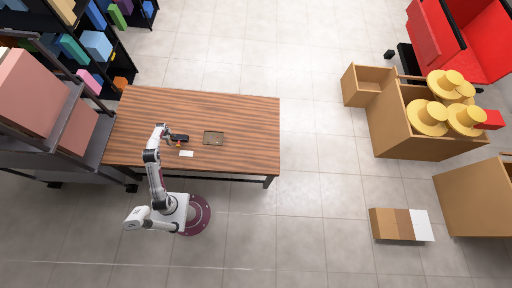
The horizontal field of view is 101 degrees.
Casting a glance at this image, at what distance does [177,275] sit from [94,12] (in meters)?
3.045

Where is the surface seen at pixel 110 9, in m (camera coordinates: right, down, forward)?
(-1.831, -1.692, 2.682)

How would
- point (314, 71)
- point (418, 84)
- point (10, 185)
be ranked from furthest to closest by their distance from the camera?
point (314, 71) > point (418, 84) > point (10, 185)

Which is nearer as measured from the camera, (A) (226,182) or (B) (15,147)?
(B) (15,147)

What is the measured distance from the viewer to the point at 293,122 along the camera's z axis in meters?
3.244

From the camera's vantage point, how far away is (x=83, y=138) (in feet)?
5.959

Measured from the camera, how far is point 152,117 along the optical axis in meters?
2.194

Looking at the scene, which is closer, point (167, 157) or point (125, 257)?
point (167, 157)

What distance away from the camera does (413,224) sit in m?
2.627

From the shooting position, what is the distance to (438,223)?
110.97 inches

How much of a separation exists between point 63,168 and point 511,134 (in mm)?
6140

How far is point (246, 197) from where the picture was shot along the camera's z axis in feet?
8.993

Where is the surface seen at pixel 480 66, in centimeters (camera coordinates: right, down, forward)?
(328.6, -113.4, 312.0)

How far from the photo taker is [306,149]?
121.37 inches

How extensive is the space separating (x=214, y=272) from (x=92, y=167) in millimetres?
1655

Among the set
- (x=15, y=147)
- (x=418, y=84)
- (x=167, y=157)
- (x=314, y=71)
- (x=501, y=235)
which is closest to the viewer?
(x=15, y=147)

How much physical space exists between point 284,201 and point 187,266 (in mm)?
1351

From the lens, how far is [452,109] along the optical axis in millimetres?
2497

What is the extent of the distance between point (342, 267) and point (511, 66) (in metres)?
3.360

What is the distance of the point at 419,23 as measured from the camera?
9.543ft

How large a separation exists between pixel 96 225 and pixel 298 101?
3147 mm

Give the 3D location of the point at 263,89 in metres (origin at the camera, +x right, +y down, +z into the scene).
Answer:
(0.121, -0.880, 3.441)

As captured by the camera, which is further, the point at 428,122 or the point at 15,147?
the point at 428,122
